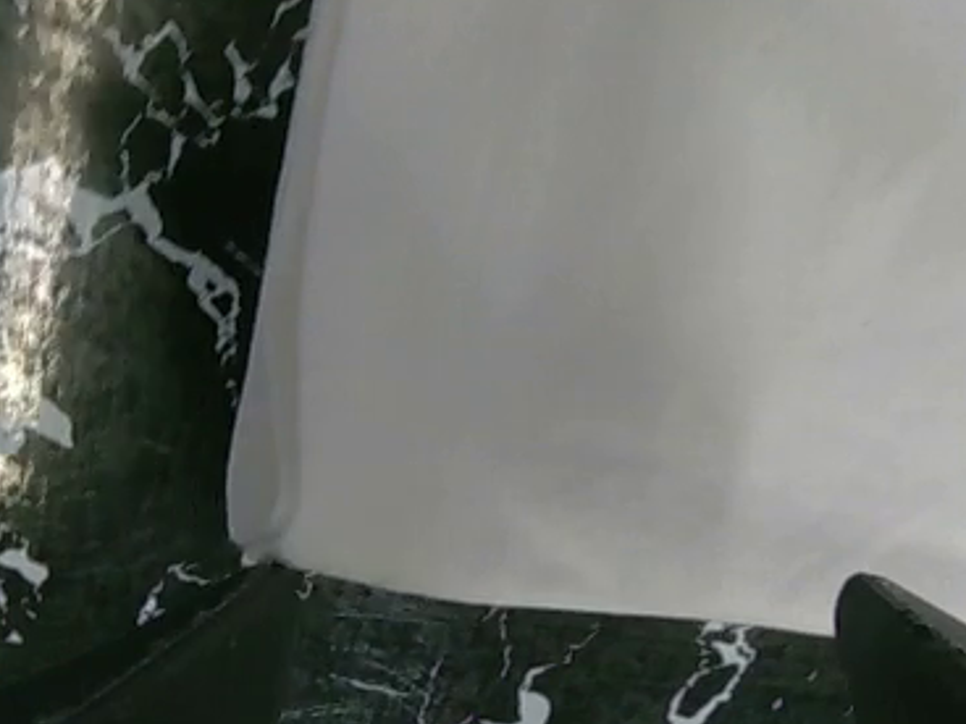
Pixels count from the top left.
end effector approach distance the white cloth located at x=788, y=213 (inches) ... 2.3
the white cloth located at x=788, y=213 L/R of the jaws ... right
